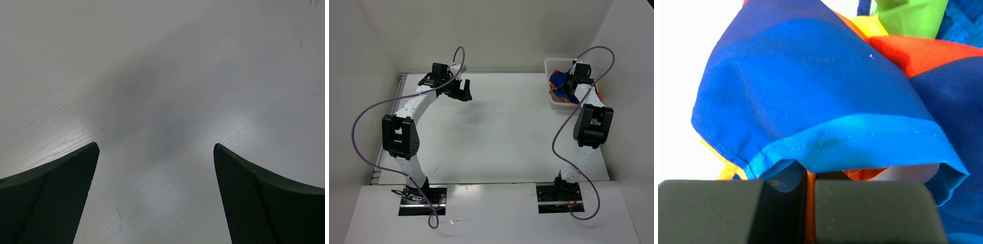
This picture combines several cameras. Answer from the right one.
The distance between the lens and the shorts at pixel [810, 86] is 3.8 inches.
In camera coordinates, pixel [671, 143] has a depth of 10.9 inches.
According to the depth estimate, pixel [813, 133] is 3.5 inches from the camera.
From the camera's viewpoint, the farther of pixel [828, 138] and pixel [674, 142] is pixel [674, 142].
